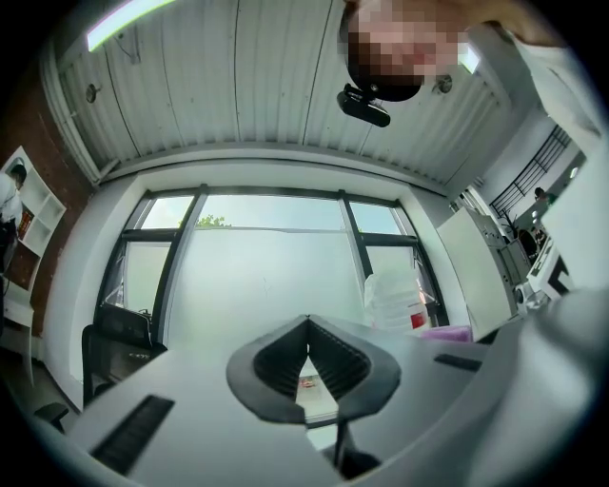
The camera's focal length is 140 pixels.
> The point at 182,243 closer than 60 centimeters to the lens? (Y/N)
N
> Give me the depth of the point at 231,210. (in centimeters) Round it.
It's 139 centimeters away.
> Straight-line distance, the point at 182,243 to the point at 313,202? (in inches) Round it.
roughly 55 inches
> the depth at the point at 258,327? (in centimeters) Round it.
I'd estimate 90 centimeters.
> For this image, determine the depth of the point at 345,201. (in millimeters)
1563 millimeters, roughly.
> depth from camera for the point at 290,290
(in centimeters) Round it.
It's about 107 centimeters away.
